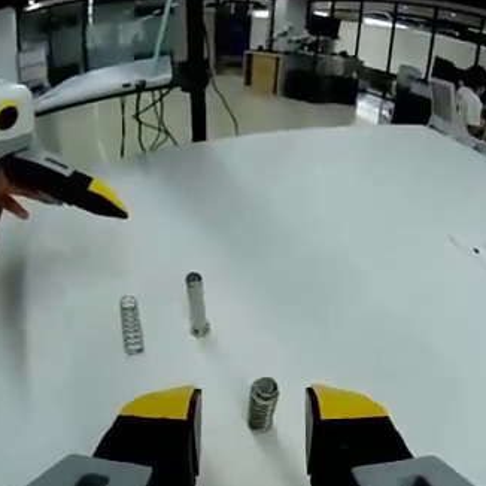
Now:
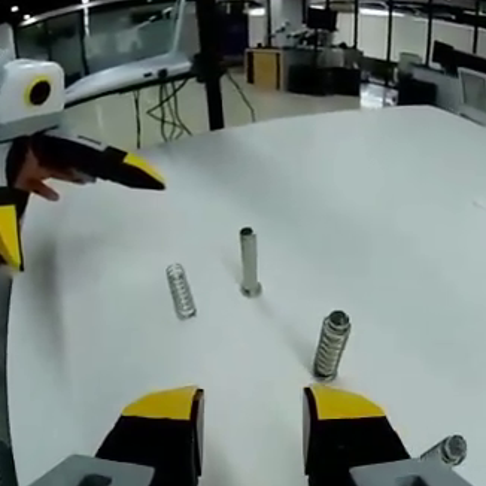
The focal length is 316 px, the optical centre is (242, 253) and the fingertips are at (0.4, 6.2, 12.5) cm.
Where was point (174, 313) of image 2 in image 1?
[123, 348]
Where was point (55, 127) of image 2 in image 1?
[25, 149]
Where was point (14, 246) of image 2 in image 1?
out of view
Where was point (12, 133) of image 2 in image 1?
out of view
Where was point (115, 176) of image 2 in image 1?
[80, 202]
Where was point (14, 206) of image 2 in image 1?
out of view
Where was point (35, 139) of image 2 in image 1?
[4, 160]
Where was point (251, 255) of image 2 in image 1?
[197, 300]
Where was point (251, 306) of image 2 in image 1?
[198, 346]
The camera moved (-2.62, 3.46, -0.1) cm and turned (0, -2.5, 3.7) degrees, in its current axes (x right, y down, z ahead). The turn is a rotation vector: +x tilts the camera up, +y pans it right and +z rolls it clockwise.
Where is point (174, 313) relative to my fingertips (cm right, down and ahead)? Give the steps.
In image 1: (123, 348)
Lens distortion: too large to triangulate
Depth ~ 24.1 cm
Right of the camera ~ -5.3 cm
Down from the camera ~ 4.7 cm
Offset = (right, down, depth) - fingertips = (-5.3, 4.7, 24.1) - (0.4, 6.2, 12.5) = (-5.7, -1.5, 11.6) cm
If I closed now, would that point be between the fingertips? no
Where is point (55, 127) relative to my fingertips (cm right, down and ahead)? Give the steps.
In image 1: (25, 149)
Lens distortion: too large to triangulate
Depth ~ 23.1 cm
Right of the camera ~ -16.7 cm
Down from the camera ~ -11.3 cm
Offset = (right, down, depth) - fingertips = (-16.7, -11.3, 23.1) - (0.4, 6.2, 12.5) = (-17.1, -17.5, 10.6) cm
If I closed now, would that point be between the fingertips? no
